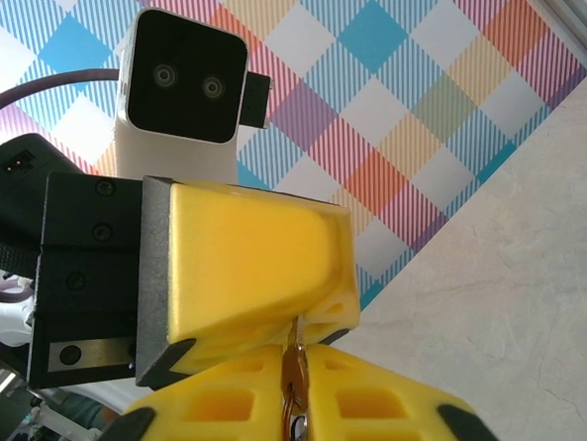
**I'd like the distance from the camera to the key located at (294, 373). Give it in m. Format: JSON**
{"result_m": 0.082}

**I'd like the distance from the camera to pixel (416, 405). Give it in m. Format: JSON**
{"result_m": 0.064}

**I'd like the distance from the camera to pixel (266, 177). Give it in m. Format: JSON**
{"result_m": 0.684}

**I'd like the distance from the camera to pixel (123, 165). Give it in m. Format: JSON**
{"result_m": 0.142}

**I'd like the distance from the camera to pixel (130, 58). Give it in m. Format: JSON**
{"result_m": 0.130}

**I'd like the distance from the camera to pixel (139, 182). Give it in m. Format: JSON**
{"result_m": 0.129}

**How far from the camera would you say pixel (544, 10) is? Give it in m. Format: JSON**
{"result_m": 0.653}

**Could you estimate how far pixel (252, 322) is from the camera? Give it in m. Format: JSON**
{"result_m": 0.078}

